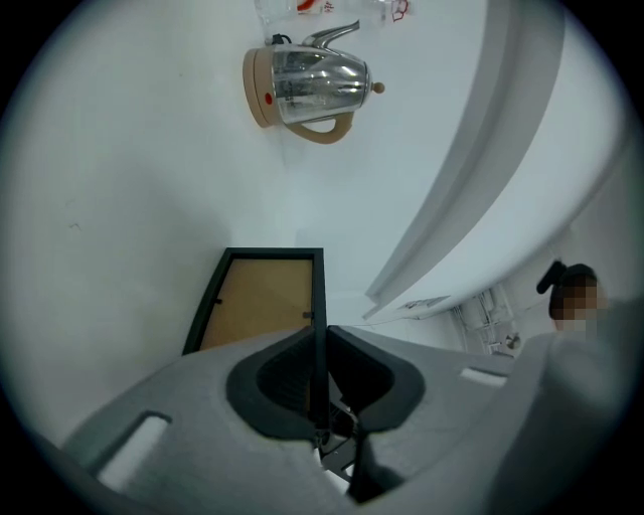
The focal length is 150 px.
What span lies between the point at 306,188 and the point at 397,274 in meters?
0.905

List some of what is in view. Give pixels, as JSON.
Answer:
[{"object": "white bench", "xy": [122, 202]}]

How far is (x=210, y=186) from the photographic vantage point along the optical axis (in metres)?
0.132

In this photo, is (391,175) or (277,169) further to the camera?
(391,175)

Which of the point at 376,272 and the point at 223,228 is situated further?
the point at 376,272

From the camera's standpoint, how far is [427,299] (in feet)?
3.907

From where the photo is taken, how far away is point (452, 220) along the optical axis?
0.543 meters

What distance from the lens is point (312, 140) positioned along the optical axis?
11.91 inches

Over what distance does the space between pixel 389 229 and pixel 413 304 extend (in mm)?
1003

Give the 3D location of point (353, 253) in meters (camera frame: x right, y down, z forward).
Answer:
(0.181, -0.006, 0.854)

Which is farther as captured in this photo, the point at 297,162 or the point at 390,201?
the point at 390,201

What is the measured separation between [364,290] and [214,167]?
1.370m

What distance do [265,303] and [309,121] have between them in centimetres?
32.0

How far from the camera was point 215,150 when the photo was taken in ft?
0.421

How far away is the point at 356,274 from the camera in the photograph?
3.512 feet

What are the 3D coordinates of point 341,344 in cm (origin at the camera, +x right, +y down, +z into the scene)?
(1.3, 5.9, 9.1)

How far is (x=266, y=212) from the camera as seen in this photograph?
317 millimetres

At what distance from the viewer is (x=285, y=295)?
0.130 metres
